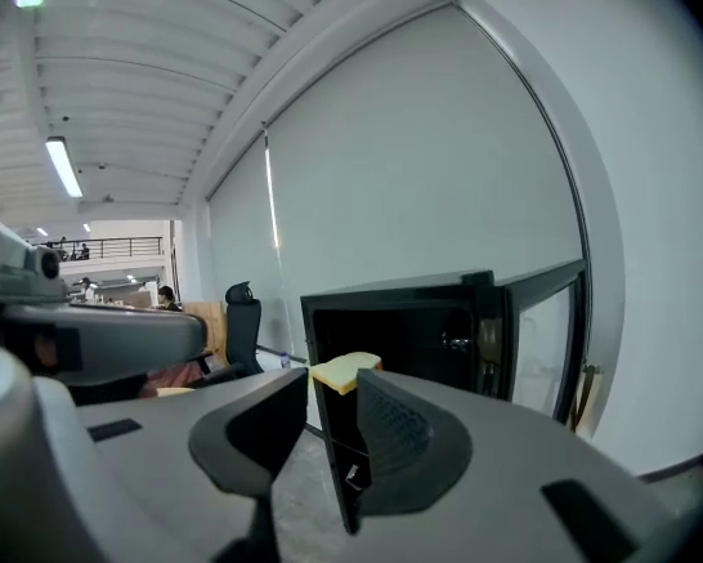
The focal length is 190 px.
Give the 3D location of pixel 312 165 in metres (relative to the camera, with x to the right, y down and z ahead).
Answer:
(-0.249, -0.770, 1.154)

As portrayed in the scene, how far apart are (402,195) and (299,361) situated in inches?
54.26

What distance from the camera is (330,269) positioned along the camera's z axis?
3.850 ft

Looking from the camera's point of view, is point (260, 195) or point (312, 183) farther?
point (260, 195)

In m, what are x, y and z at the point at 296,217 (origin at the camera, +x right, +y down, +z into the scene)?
(-0.381, -0.455, 1.290)

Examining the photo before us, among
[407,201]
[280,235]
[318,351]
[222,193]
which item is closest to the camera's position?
[318,351]

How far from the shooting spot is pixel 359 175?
3.205ft

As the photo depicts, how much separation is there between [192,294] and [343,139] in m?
3.282

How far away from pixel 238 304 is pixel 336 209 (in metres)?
1.047

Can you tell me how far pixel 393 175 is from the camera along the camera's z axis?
0.877 m

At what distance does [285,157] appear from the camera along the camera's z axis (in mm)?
1297

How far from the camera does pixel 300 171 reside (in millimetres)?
1220

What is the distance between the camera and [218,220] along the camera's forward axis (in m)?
2.159

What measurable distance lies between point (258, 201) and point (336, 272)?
1.083 meters

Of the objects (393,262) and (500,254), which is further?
(393,262)

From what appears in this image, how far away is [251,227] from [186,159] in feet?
5.347

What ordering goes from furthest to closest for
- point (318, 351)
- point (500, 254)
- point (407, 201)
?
point (407, 201) > point (500, 254) > point (318, 351)

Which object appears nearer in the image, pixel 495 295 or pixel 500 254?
pixel 495 295

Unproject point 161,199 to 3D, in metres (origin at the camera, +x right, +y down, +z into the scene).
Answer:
(-3.286, -1.444, 2.324)

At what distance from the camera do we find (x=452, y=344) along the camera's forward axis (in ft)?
0.982

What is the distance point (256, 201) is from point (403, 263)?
1.438 metres

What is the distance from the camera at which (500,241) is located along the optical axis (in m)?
0.675

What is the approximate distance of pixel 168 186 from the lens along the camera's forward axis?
6.899 ft
